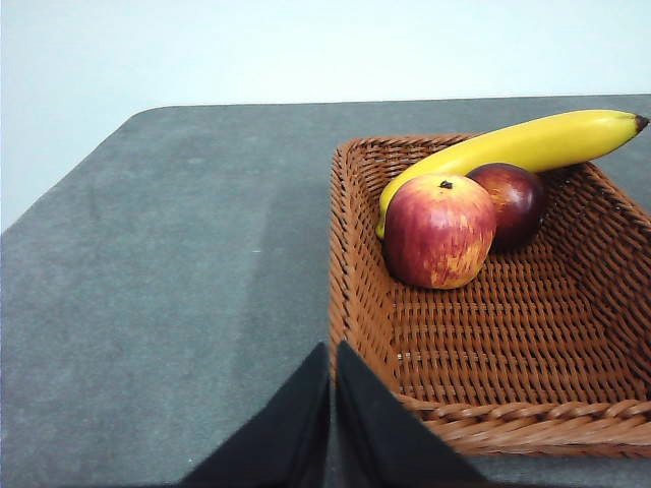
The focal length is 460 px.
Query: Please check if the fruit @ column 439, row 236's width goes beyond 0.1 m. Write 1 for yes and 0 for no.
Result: 0
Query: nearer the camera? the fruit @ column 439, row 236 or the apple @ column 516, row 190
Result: fruit
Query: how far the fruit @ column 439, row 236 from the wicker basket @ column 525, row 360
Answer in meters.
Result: 0.085
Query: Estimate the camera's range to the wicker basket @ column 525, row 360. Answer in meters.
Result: 0.262
